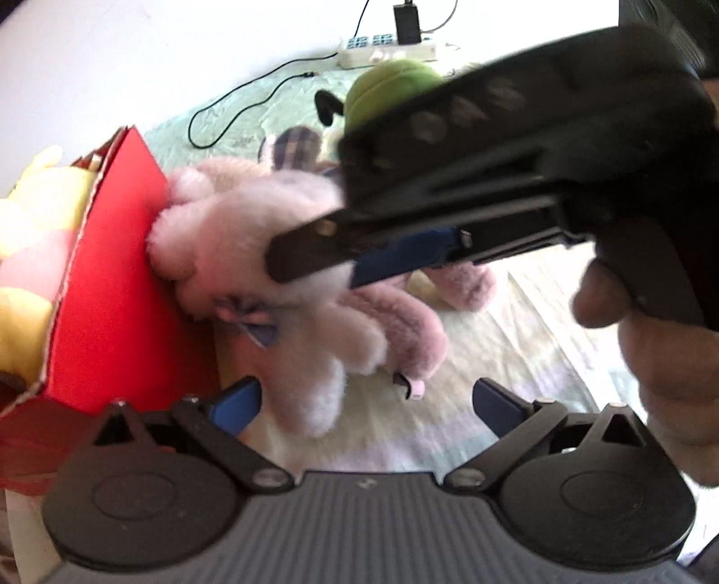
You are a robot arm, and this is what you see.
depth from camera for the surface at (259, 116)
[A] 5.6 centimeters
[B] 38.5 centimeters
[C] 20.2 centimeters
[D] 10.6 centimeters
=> B
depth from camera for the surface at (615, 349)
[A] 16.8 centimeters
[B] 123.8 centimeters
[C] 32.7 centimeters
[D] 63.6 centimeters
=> A
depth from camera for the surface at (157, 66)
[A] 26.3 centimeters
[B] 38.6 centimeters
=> B
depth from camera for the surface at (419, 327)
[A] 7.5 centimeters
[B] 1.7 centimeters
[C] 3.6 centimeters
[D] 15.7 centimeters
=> D
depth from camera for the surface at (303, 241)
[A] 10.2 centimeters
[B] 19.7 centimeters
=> A
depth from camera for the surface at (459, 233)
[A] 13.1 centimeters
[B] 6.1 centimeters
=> A
